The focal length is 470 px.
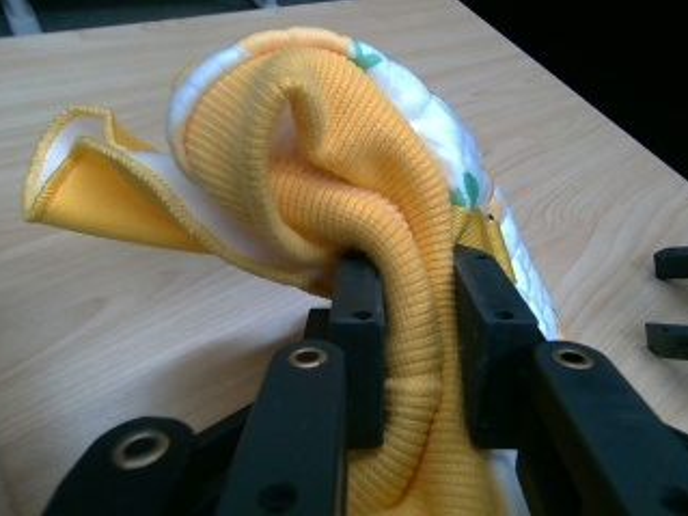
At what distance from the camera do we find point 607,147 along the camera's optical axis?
0.413 m

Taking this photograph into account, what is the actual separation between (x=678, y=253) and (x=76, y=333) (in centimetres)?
36.7

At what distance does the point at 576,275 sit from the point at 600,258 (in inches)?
1.21

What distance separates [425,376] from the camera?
0.088m

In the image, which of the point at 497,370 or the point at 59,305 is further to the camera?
the point at 59,305

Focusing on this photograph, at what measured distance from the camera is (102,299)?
23.9cm

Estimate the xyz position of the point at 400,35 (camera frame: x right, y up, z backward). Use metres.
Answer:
(0.055, 0.217, -0.454)

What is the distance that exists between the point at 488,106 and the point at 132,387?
35.5 cm

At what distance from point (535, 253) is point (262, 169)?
0.270 meters

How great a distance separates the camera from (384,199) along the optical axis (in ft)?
0.317

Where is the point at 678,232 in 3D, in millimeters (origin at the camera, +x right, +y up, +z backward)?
(269, 21, -361)

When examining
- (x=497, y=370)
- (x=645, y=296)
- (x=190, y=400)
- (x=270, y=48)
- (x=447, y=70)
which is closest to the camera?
(x=497, y=370)

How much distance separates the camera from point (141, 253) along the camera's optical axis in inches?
10.18

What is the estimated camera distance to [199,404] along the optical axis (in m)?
0.218

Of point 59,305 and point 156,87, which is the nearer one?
point 59,305

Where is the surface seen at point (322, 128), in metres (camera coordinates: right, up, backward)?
(-0.004, 0.025, -0.091)

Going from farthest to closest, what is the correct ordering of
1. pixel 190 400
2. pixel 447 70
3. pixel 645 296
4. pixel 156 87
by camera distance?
pixel 447 70 → pixel 156 87 → pixel 645 296 → pixel 190 400

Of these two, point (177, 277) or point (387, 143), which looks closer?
point (387, 143)

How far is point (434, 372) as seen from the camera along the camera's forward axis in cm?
8.9

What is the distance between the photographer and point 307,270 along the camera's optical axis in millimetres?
111

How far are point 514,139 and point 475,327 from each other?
35.3 centimetres

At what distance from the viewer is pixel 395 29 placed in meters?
0.460

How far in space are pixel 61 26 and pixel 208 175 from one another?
5.513 ft
